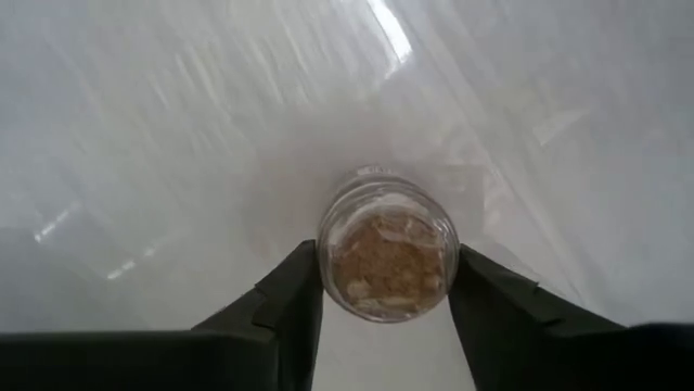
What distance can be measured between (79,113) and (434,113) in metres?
0.13

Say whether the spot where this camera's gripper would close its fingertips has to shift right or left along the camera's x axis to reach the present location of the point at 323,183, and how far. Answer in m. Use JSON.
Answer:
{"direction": "left", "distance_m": 0.022}

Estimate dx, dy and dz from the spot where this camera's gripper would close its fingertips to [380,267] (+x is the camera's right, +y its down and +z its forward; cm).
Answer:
(-0.4, -0.1, -2.5)

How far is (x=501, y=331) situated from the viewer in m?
0.07

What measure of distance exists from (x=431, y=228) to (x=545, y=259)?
0.09 metres

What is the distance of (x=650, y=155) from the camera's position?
0.13 meters

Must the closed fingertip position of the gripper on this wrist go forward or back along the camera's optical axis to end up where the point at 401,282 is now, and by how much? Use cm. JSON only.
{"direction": "back", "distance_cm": 2.5}

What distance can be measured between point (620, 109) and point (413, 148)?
0.260ft

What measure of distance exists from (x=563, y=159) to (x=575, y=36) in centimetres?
4.4

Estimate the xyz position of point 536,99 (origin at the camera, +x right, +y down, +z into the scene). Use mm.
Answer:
(69, -36, 130)

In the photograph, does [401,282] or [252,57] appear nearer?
[401,282]

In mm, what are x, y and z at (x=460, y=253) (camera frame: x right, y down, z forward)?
(29, 16, 95)

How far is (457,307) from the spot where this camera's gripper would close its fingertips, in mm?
26

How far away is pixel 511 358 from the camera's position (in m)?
0.07

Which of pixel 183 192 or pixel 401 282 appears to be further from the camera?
pixel 183 192

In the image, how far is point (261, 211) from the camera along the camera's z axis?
0.450 feet

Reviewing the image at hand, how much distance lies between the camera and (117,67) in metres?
0.13

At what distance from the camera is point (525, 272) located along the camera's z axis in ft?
0.47

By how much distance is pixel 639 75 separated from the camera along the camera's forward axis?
12.8 cm

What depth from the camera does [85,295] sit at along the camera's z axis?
144mm

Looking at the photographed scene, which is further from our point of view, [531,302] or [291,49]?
[291,49]

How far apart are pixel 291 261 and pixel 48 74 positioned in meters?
0.12

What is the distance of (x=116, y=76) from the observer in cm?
12.8

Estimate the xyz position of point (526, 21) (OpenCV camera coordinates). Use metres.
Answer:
(0.063, -0.063, 0.124)

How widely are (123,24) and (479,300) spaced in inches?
5.83
